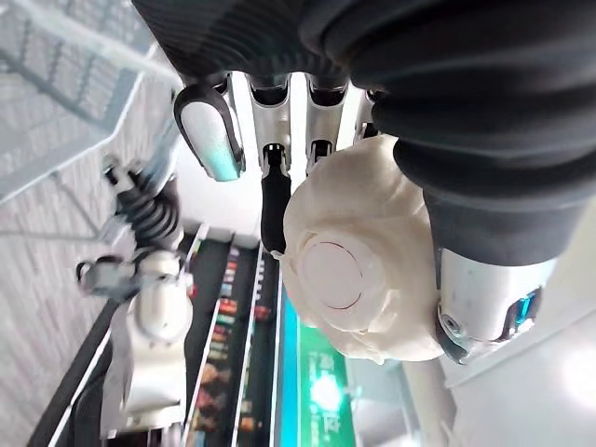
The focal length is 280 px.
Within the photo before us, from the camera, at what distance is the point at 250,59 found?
79mm

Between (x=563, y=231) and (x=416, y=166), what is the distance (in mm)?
32

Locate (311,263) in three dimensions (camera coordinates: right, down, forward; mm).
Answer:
(2, 11, 103)

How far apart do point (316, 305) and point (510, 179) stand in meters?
0.075

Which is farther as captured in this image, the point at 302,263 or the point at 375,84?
the point at 302,263

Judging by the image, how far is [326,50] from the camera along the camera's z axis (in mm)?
61

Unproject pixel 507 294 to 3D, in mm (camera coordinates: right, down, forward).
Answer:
(48, 15, 67)

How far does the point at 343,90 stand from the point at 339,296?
0.082 metres

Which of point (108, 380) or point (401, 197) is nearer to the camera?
point (401, 197)

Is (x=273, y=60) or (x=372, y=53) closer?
(x=372, y=53)

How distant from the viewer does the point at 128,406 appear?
0.937 ft

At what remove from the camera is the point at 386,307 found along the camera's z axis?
9.2 centimetres

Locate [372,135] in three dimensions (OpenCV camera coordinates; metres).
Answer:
(0.028, -0.041, 0.120)

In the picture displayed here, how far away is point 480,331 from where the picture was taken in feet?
0.249

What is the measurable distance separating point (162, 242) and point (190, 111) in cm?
29.4

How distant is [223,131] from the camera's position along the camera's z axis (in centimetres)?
10.4

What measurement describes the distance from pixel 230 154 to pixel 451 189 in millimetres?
84

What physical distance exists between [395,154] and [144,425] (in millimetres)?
363

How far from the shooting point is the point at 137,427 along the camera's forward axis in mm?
285

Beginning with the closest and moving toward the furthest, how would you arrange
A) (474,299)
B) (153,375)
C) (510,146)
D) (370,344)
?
(510,146), (474,299), (370,344), (153,375)

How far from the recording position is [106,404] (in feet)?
0.977

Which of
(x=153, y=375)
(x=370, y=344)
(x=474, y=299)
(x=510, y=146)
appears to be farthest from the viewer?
(x=153, y=375)

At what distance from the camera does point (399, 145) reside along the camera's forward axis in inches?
2.58
